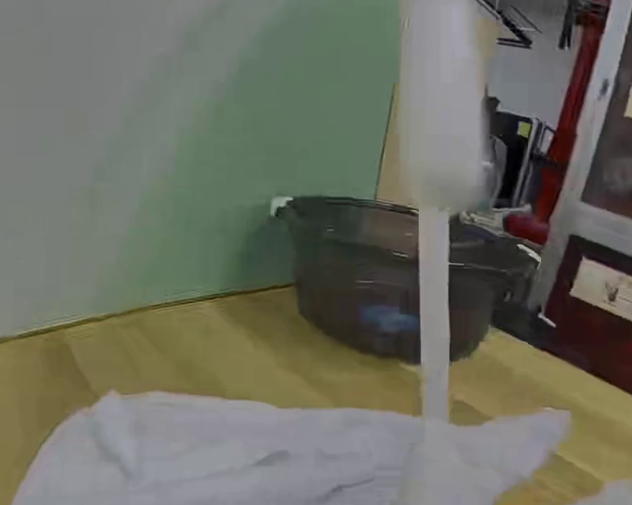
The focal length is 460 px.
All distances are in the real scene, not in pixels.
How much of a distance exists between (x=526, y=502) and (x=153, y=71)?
24.81 inches

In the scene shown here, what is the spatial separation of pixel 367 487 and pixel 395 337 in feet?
0.841

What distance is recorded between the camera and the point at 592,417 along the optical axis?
1.541 ft

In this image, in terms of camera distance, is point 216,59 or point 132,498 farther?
point 216,59

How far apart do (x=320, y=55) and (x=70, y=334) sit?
538 millimetres

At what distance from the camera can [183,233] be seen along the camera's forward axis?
634 mm

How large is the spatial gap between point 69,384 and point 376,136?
0.646m

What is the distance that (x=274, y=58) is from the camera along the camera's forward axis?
2.149 ft

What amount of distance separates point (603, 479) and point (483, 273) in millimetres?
269

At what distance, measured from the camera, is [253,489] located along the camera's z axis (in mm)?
305

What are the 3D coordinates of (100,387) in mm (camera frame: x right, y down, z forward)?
(-225, 125, 427)

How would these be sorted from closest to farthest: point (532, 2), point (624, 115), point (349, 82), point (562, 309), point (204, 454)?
point (204, 454) < point (349, 82) < point (624, 115) < point (562, 309) < point (532, 2)

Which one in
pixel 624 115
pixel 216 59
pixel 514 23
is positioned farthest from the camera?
pixel 514 23

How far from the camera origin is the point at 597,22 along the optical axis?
1298 millimetres

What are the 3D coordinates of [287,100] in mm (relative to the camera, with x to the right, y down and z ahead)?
(-50, -234, 690)

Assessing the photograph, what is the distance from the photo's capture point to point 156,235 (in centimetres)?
60.5

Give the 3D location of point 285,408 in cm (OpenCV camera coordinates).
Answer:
(-3.4, 15.1, 43.5)

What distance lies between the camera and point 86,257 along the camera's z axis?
54.3cm

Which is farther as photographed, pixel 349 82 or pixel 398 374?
pixel 349 82

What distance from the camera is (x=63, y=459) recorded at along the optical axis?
303 millimetres

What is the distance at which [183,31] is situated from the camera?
1.813 ft

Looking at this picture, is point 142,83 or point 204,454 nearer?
point 204,454

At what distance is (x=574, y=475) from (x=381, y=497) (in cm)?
21.5
